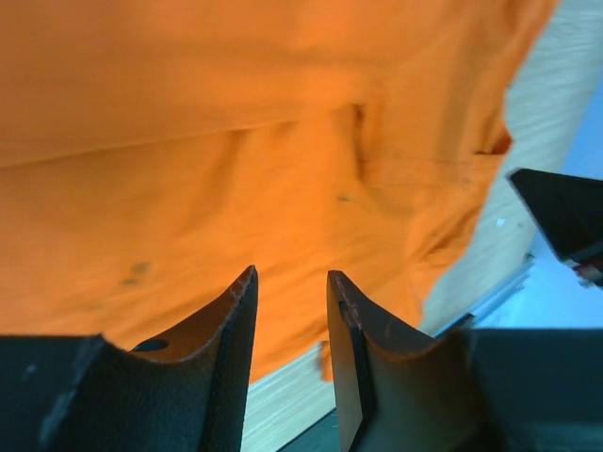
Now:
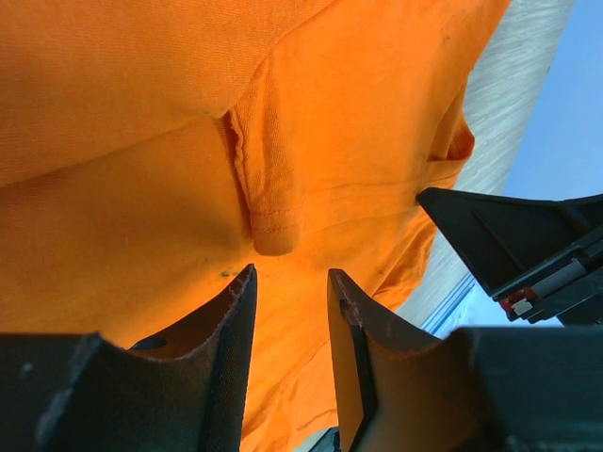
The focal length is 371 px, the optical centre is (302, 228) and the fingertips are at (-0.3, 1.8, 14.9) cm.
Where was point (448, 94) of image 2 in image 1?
[488, 103]
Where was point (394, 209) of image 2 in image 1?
[447, 183]
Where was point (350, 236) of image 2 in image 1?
[410, 199]
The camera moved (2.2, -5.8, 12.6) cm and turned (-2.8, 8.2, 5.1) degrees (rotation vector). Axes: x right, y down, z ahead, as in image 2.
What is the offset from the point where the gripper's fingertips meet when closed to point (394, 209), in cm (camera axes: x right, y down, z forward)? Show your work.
In image 1: (447, 183)
Lens distortion: small
With the camera's turn undone = (447, 183) rotated by (2.8, -8.2, -5.1) degrees = (384, 157)
Parallax in y = 157 - 209 = -52 px
Pixels from centre = 157 - 228 = -71 px
Depth = (focal length × move down - pixels from centre × move ahead) / parallax = (371 × (-5.8) - (-71) × 12.6) / (-52) = (-2151.8 - (-894.6)) / (-52) = -1257.2 / (-52) = 24.2 cm
Right of the camera = (x - centre x) × depth / focal length = (394 - 302) × 24.2 / 371 = 6.0 cm
Down from the camera = (y - centre y) × depth / focal length = (209 - 228) × 24.2 / 371 = -1.2 cm
From the fingertips = (right, down, depth) - fingertips = (6.0, -1.2, 24.2) - (-0.3, 1.8, 14.9) = (6.3, -3.0, 9.3) cm
Would the fingertips close on that exact spot? no
